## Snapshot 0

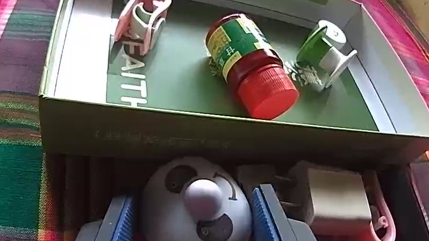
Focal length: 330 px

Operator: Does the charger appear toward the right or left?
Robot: right
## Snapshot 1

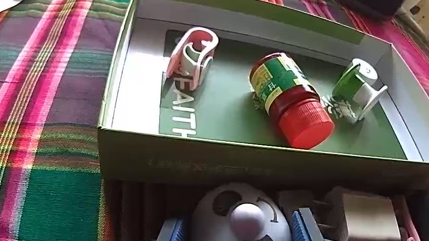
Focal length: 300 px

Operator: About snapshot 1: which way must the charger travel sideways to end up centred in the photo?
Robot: left
